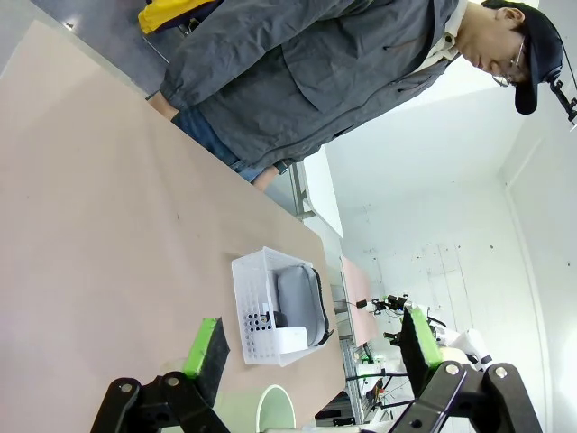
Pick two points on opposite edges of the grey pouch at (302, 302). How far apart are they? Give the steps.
Real size ≈ 18.4 cm
Endpoints: (293, 266), (313, 345)
Size in pixels = √((313 - 293)² + (345 - 266)²) = 81 px
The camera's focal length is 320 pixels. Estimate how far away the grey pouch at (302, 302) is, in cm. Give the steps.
Depth = focal length × real size / size in pixels = 320 × 18.4 / 81 = 72.7 cm
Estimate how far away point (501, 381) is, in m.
0.08
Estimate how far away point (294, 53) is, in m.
0.57
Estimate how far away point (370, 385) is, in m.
2.07
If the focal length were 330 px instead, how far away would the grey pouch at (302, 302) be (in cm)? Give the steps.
Depth = focal length × real size / size in pixels = 330 × 18.4 / 81 = 75.0 cm
